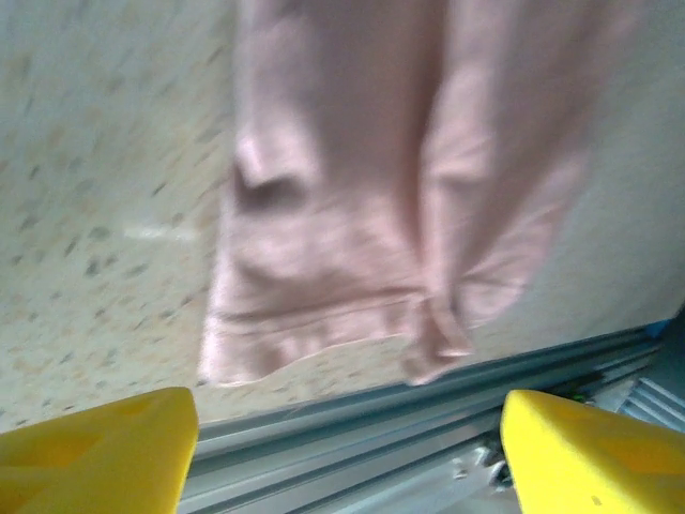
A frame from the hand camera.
Work out how far the surface at 156,437 is from the camera's viewpoint. [cm]
approx. 7.5 cm
Depth check: which is nearer the camera, the surface at 84,270 or the surface at 564,118?
the surface at 84,270
Could you check which is nearer to the camera, the surface at 200,360 or the surface at 66,295?
the surface at 66,295
Estimate depth: the surface at 345,186. [cm]
approx. 14.8 cm
